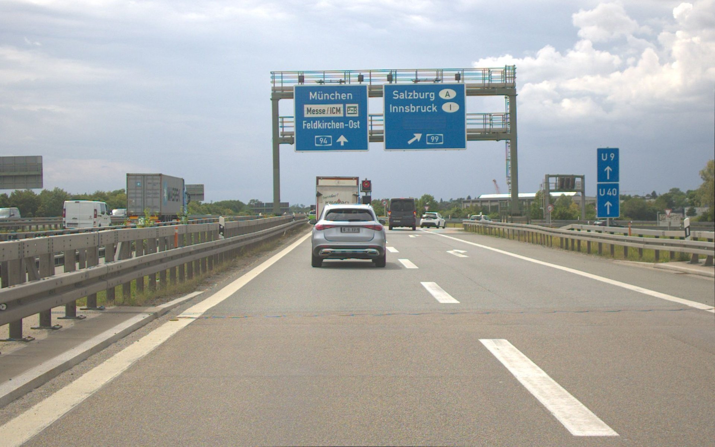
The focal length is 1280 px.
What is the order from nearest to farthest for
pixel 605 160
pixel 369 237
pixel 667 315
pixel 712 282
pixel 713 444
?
pixel 713 444
pixel 667 315
pixel 712 282
pixel 369 237
pixel 605 160

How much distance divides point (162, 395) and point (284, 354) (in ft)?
9.41

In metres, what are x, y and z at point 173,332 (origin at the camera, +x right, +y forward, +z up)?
(-2.13, 15.00, -1.33)

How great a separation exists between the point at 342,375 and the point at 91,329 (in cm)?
429

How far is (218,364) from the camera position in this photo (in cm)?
1208

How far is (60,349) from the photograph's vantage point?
12.6 m

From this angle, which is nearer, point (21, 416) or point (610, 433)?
point (610, 433)

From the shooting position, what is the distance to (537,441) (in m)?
8.22

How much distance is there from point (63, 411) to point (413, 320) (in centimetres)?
810

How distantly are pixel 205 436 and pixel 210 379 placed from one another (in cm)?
264

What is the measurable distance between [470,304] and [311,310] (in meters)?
2.79

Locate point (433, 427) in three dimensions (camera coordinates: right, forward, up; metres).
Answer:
(0.54, 8.70, -1.41)

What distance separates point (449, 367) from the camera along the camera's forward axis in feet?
39.0

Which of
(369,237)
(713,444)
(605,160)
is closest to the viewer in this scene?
(713,444)

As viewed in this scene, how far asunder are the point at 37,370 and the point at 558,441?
4.85 meters

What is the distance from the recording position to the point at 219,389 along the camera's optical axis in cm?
1048

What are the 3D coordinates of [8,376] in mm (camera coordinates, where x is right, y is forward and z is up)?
(-2893, 10632, -1305)

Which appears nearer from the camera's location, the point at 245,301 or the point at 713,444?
the point at 713,444

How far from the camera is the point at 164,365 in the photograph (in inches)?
468

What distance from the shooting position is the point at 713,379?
11.2 meters

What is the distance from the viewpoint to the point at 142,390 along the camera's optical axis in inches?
412

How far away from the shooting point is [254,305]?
19312 millimetres

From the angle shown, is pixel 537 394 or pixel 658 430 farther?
pixel 537 394
